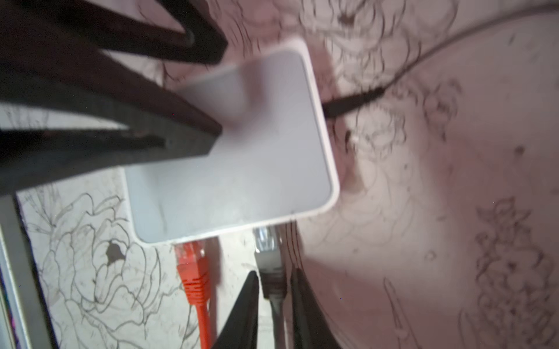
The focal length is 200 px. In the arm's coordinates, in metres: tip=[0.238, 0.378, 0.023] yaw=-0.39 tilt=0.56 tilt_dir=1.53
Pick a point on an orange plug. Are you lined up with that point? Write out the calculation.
Orange plug: pixel (193, 265)
Going straight down, the gripper lands at: (272, 282)
Offset right in the image ~ -0.042 m
Offset up in the image ~ 0.004 m
Image right, in the arm's axes = (cos(yaw), sin(yaw)) = (cos(-0.39), sin(-0.39)) = (0.925, -0.380)
Image up, in the arm's axes = (-sin(yaw), cos(yaw)) = (0.380, 0.925)
Move = offset right * image right + offset up * image up = -0.042 * (0.925, -0.380) + 0.004 * (0.380, 0.925) = (-0.037, 0.020) m
Goal = tip + move = (0.238, 0.378) + (-0.037, 0.020) = (0.201, 0.398) m
Distance to move = sqrt((-0.037)**2 + 0.020**2) = 0.042 m
Lined up (within 0.02 m)? 0.042 >= 0.02, so no
